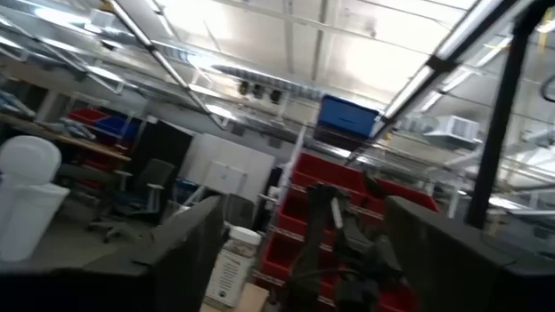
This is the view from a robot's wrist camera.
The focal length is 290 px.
Let me know the depth of point x=51, y=43. Give it in feet. Tell me briefly.
Depth: 16.2 feet.
Which one is more distant from the lens: point x=135, y=26 or point x=326, y=89? Tell me briefly.
I think point x=326, y=89.
Is point x=262, y=148 further back in the scene than point x=353, y=253?
Yep.
Is point x=71, y=14 more distant from the camera than 9.1 feet?
Yep.
